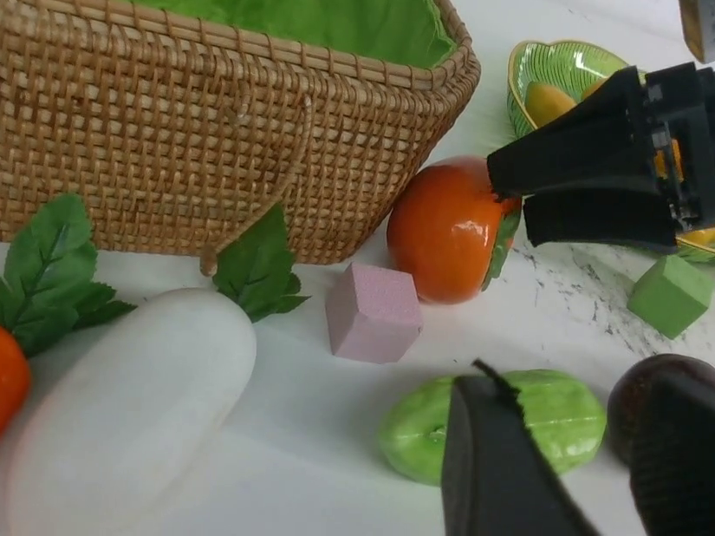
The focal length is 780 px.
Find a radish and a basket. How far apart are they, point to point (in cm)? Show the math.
Radish: at (128, 417), depth ≈ 27.2 cm
Basket: at (190, 118), depth ≈ 33.0 cm
Gap across the image ≈ 11.4 cm
Depth gap = 33.0 - 27.2 = 5.8 cm
Total distance = sqrt(gap across the image^2 + depth gap^2) = sqrt(11.4^2 + 5.8^2) = 12.8 cm
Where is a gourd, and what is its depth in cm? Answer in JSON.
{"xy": [563, 411], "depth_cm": 35.2}
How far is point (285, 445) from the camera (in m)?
0.344
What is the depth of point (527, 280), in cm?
48.7
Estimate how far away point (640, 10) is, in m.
0.826
